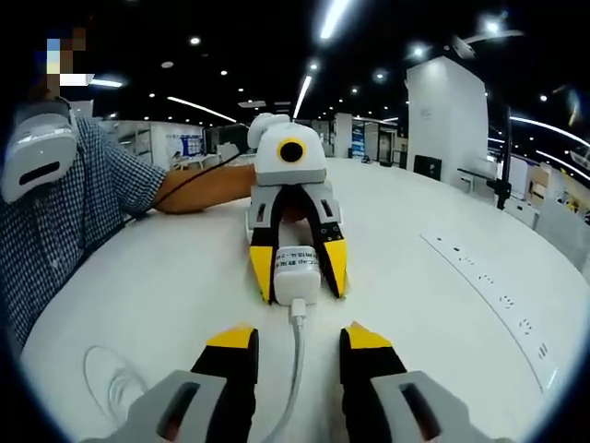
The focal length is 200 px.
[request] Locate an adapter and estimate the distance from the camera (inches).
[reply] [297, 275], 5.6 inches
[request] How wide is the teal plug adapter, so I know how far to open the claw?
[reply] I can't find the teal plug adapter in this picture.
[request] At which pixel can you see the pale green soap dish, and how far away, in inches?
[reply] I can't answer that: there isn't a pale green soap dish in the photo.
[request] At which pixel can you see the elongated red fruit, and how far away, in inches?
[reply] I'd need a view that shows the elongated red fruit, and this one doesn't.
